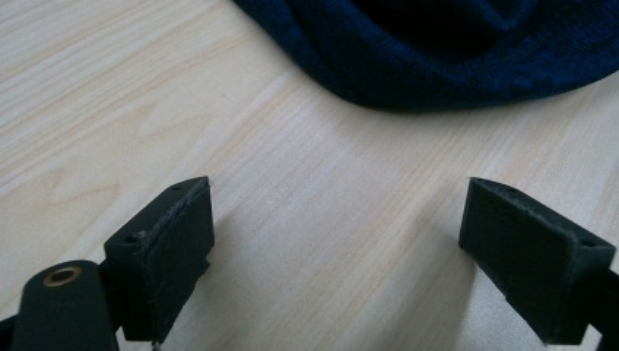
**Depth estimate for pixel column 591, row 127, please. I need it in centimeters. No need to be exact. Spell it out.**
fourteen centimetres

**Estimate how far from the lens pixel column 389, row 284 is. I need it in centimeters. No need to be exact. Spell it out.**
eleven centimetres

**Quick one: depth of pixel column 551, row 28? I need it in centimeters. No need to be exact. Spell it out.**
fifteen centimetres

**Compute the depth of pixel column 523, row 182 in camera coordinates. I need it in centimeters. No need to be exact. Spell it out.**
thirteen centimetres

